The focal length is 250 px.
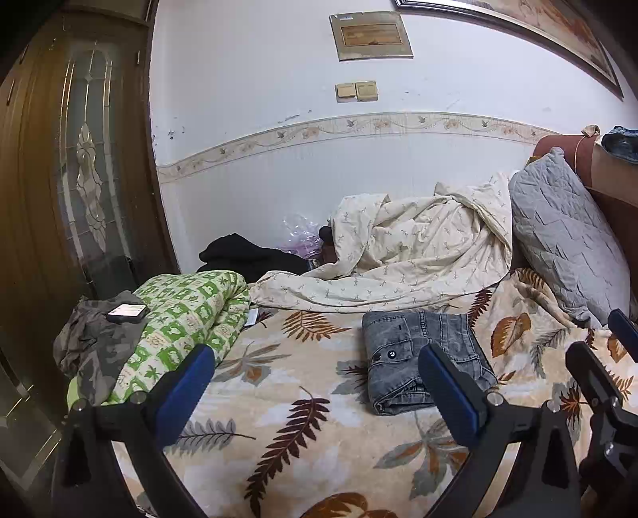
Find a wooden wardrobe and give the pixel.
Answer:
(72, 179)

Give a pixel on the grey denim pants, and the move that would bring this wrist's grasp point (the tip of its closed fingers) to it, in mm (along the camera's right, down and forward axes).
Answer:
(397, 373), offset (118, 107, 186)

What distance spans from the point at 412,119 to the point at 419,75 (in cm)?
22.5

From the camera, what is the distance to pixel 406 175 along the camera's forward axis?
2.896 ft

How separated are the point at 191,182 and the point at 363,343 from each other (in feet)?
3.570

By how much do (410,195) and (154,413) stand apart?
3.380 feet

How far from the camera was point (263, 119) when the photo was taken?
0.885 m

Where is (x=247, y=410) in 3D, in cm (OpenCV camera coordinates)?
(-10.9, 21.8, 34.1)

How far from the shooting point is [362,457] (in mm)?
252

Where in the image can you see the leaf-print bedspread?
(287, 407)

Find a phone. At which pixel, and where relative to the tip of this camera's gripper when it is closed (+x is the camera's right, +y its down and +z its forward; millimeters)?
(128, 313), offset (-344, 37, 221)

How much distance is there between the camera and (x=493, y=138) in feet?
2.367

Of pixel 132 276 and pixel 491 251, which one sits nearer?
pixel 491 251

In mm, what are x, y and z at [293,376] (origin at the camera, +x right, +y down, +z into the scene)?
(-40, 184, 414)

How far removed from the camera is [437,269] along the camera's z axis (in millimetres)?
648

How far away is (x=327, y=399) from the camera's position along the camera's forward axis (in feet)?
1.183

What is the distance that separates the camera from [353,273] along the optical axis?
0.711 m

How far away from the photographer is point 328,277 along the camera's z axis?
68.5 cm

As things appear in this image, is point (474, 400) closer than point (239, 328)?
Yes

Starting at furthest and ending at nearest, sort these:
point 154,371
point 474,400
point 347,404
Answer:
point 347,404
point 154,371
point 474,400

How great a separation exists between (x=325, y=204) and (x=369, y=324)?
2.213 feet

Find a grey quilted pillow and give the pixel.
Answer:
[570,239]

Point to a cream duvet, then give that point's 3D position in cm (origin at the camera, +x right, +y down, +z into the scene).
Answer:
[419, 255], at (30.4, -5.5, 67.2)
